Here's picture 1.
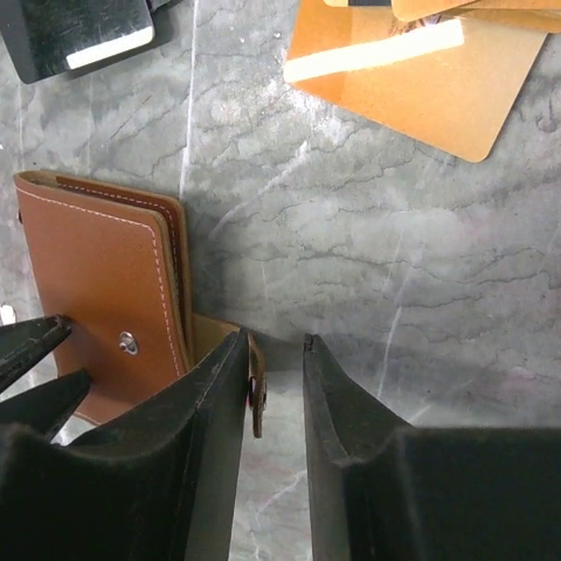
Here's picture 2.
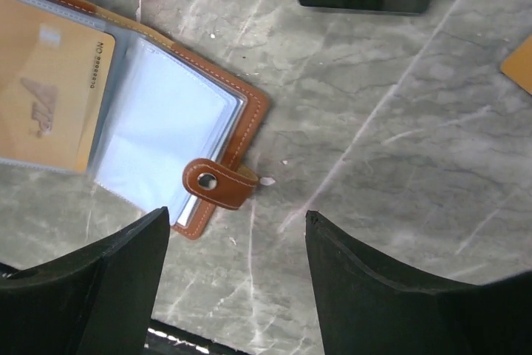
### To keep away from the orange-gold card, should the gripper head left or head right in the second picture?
right

